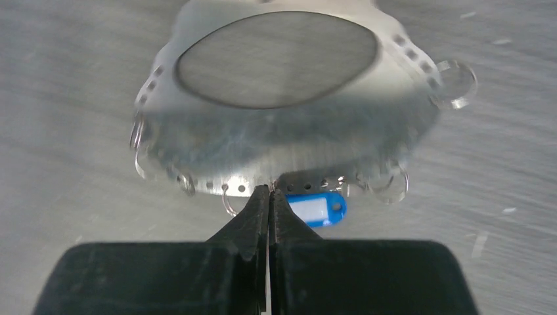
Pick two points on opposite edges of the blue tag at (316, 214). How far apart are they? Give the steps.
Real size ≈ 1.9 cm
Opposite edges: (315, 194), (318, 227)
Apparent size = √((318 - 315)² + (227 - 194)²) = 33 px
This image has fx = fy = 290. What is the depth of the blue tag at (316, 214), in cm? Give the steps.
Depth = focal length · real size / apparent size = 290 · 1.9 / 33 = 16.7 cm
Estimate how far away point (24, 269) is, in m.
0.218
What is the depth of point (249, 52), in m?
0.159
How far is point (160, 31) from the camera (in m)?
0.164
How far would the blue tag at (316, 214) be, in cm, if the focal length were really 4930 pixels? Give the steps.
Depth = focal length · real size / apparent size = 4930 · 1.9 / 33 = 283.8 cm
